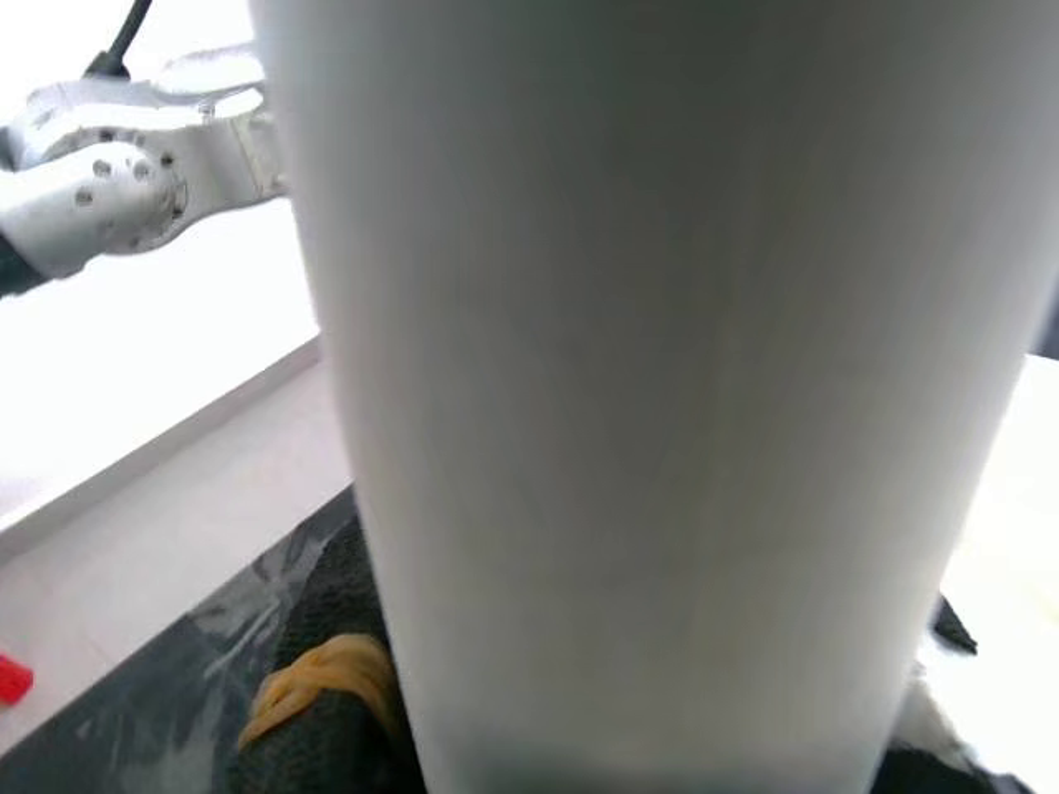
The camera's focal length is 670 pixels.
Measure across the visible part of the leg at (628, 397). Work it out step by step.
Physical size ≈ 5.8 cm
Endpoints: (336, 397), (1010, 397)
Size in the image = 1010 - 336 = 674 px
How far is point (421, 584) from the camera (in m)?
0.063
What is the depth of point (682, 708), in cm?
6.1
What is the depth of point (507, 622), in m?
0.059
